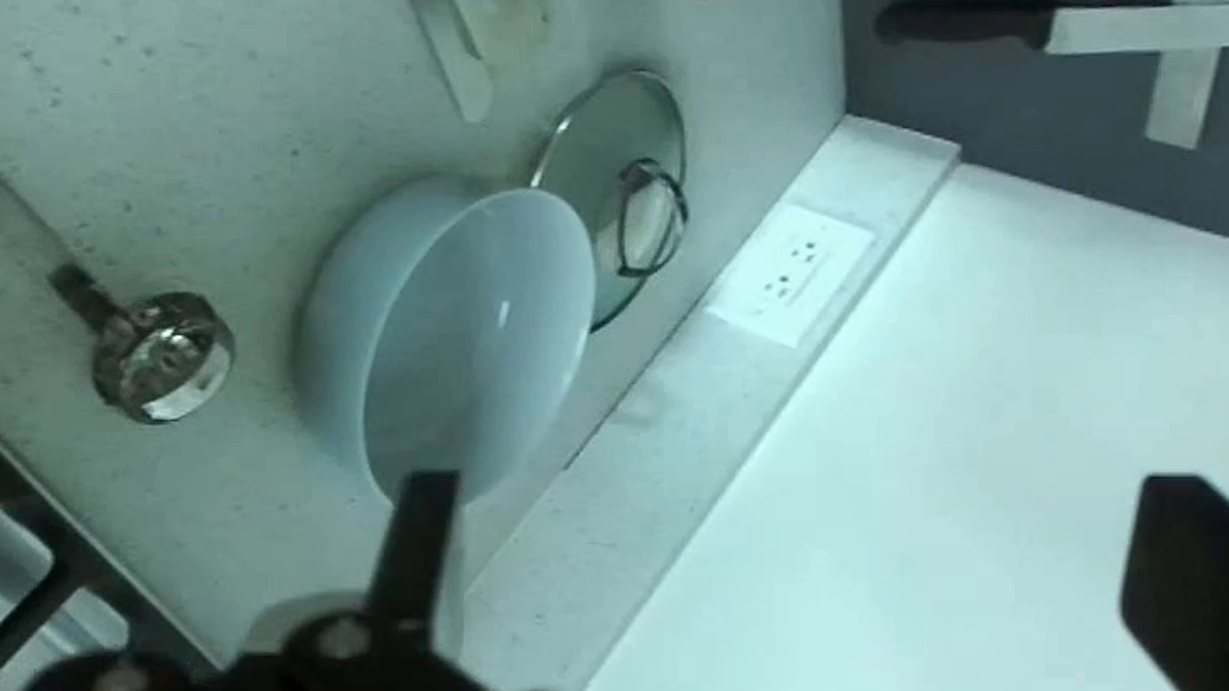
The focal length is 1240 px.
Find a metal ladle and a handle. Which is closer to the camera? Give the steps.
Metal ladle: pixel (161, 368), depth ≈ 49.7 cm
Handle: pixel (946, 22), depth ≈ 88.0 cm
Comparison: 49.7 < 88.0
Closer: metal ladle
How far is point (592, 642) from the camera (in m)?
0.803
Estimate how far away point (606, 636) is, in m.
0.804
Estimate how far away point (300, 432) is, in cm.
63.2
